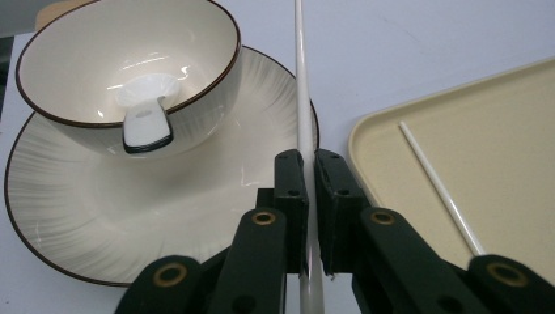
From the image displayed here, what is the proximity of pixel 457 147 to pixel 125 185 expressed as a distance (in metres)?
0.232

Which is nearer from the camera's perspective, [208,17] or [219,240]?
[219,240]

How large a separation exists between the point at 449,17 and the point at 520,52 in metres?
0.076

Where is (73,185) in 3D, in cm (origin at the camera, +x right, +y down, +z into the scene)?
(-12.7, 1.7, 17.6)

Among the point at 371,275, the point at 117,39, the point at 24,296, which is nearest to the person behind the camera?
the point at 371,275

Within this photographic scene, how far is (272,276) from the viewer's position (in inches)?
2.08

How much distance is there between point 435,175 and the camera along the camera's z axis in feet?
0.627

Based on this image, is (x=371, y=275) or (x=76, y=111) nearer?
(x=371, y=275)

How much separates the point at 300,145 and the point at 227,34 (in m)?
0.100

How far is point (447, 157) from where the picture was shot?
0.201 meters

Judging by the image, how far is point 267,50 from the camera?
26.3 cm

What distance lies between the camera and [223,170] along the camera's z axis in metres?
0.187

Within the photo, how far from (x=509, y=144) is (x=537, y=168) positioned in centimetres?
2.3

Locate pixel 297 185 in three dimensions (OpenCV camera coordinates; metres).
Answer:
(0.006, 0.008, 0.082)

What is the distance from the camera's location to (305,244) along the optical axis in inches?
3.20

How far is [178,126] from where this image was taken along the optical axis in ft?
0.453

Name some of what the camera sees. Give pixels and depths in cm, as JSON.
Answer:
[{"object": "bowl", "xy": [125, 66], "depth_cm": 19.1}, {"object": "held chopstick", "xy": [303, 105], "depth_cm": 13.8}, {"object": "pale blue table", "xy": [419, 46], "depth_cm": 27.3}, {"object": "plate", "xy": [79, 223], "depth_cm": 16.2}, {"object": "white spoon", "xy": [147, 111], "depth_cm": 11.4}]

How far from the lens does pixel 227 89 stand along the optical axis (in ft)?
0.494
